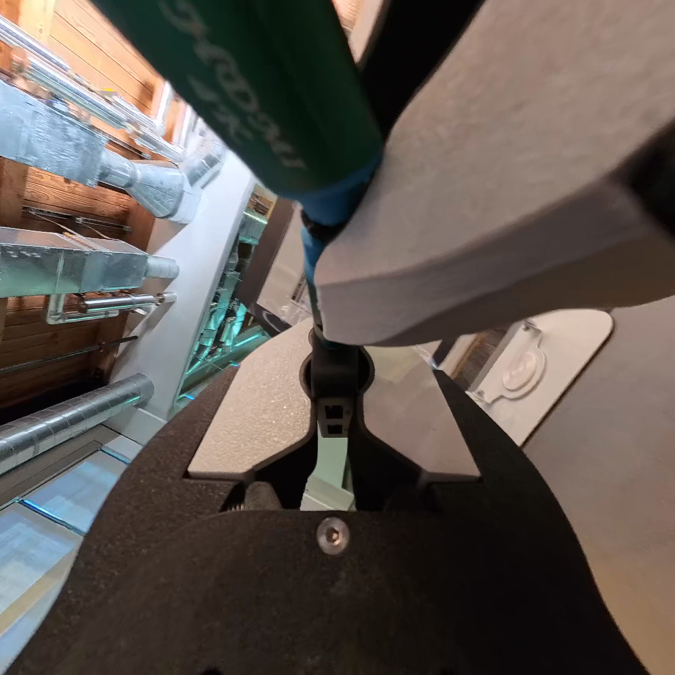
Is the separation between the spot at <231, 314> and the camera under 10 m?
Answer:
yes
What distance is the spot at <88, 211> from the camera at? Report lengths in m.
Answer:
2.46
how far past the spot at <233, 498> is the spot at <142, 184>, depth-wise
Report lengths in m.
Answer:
2.06
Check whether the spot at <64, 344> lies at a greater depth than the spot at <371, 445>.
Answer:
yes
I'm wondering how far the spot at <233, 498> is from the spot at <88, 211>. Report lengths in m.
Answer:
3.41
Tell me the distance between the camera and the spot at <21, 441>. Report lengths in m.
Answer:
2.04
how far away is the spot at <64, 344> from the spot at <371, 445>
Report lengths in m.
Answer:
3.91
